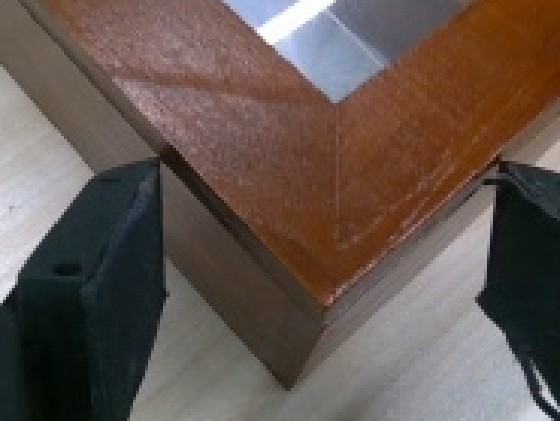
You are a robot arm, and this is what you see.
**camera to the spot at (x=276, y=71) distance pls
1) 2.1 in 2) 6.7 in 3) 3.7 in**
3)

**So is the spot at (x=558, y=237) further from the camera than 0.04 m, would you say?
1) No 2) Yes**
2)

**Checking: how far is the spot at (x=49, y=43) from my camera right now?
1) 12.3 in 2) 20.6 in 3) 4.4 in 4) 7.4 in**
3)

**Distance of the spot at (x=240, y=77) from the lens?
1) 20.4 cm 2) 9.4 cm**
2)

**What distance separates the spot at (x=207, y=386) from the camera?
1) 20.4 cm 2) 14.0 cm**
2)

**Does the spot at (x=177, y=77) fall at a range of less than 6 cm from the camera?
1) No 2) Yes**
1)

